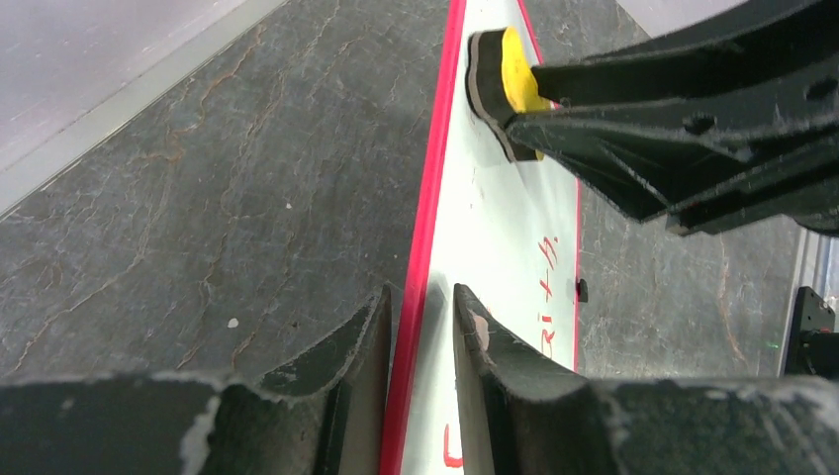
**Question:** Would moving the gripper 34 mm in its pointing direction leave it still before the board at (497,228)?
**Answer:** yes

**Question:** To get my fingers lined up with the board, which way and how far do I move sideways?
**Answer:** right by 37 mm

